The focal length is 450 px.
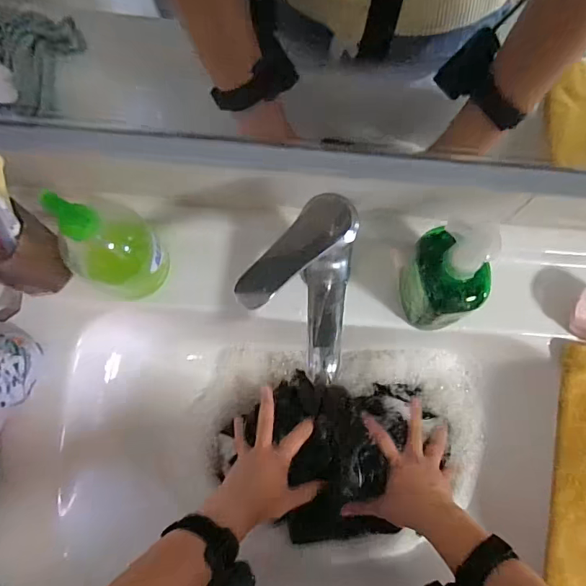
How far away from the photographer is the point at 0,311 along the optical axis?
486 millimetres

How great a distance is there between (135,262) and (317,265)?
0.620ft

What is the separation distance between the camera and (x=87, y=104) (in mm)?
587

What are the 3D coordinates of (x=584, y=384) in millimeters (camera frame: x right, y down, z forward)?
(326, 105, 469)

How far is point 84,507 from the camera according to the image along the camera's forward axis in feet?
1.66

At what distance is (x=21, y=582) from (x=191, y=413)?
24.5cm

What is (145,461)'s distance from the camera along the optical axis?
553 mm

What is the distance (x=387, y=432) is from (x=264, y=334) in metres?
0.21

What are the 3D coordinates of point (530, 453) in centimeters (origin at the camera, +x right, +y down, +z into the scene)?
(29.9, 20.4, 52.0)

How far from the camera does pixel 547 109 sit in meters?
0.56

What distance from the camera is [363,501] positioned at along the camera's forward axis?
0.48 metres

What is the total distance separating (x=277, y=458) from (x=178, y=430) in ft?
0.49

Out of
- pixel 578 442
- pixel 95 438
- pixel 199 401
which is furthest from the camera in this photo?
pixel 199 401

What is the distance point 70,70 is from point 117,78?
4.9 centimetres

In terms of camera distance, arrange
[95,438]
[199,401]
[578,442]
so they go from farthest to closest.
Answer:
[199,401], [95,438], [578,442]

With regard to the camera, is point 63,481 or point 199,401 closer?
point 63,481

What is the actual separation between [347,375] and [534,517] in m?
0.29

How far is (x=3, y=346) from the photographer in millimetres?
453

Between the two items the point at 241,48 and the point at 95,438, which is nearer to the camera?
the point at 241,48

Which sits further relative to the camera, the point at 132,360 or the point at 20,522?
the point at 132,360

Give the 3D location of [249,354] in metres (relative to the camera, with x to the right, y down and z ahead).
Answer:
(-0.057, 0.090, 0.615)

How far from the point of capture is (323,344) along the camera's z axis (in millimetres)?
383

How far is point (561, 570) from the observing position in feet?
1.40
